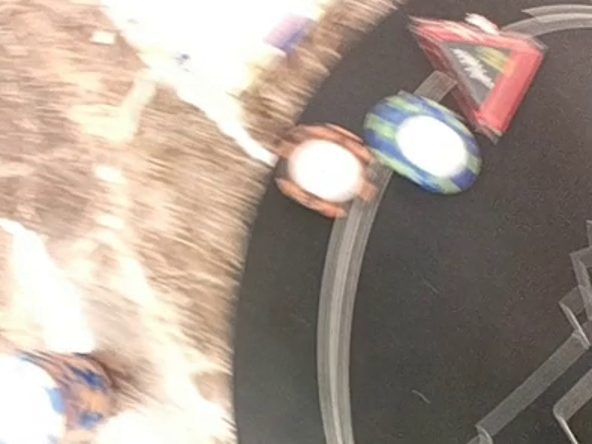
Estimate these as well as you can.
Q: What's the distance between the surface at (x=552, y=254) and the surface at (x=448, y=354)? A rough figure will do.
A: 0.07 m
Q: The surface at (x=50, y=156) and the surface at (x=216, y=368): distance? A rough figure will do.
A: 0.14 m
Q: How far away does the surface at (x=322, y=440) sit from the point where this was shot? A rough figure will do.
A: 0.21 m
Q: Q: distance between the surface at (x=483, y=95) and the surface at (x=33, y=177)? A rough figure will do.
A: 0.23 m
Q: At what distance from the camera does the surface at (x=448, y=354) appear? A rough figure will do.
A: 0.22 m
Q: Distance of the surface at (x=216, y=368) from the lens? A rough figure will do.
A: 0.22 m
